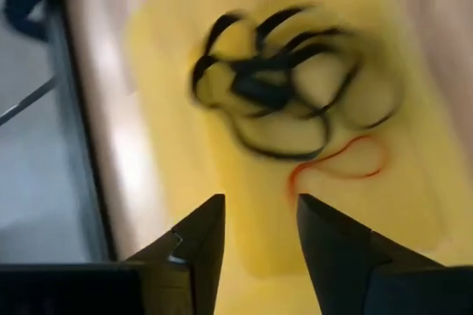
With respect to the gripper, is the yellow bin at 419,204 located on the left or on the right?
right

By how much should the gripper move forward to bring its tips level with the yellow bin at 419,204 (millimeters)?
67mm

